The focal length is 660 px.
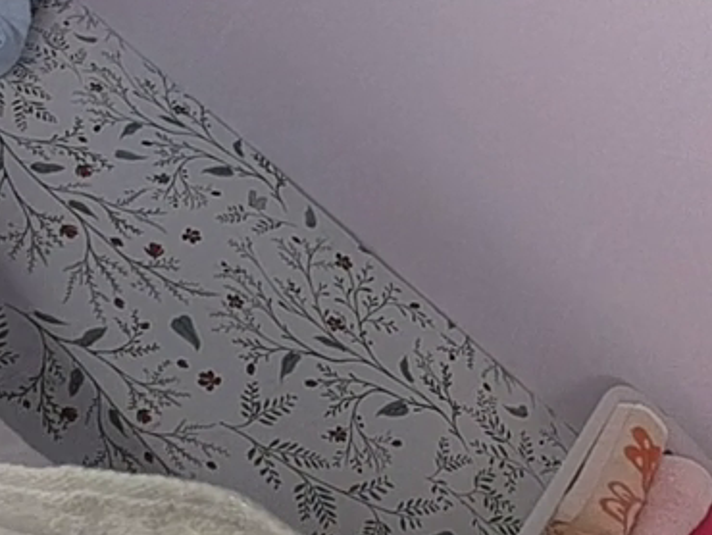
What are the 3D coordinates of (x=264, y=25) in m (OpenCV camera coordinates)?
(-0.085, -0.228, 0.587)

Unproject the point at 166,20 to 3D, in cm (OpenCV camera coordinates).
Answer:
(-20.2, -26.5, 64.9)

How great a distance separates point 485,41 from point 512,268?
0.199 meters

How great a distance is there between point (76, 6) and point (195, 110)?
227 millimetres

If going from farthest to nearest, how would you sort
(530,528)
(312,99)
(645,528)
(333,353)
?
(312,99) → (333,353) → (645,528) → (530,528)

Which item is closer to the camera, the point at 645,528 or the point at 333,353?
the point at 645,528

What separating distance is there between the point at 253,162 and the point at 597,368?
1.280 feet

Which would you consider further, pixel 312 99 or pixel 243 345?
pixel 312 99

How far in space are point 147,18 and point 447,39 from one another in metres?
0.357

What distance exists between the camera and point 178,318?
499 mm

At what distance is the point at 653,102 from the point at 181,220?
40.1 centimetres

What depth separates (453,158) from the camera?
1.804 feet

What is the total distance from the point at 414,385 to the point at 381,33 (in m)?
0.303

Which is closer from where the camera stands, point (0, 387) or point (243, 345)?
point (0, 387)

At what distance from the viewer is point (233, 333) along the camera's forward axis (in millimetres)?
514

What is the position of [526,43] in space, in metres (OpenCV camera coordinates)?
(0.131, -0.169, 0.468)

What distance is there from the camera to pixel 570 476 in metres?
0.428

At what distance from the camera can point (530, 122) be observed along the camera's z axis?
498mm

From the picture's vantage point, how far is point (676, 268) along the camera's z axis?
0.483 metres

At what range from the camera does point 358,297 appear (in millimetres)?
600

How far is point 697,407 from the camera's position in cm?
52.2

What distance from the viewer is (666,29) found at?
1.333 ft

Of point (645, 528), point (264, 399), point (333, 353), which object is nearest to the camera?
point (645, 528)
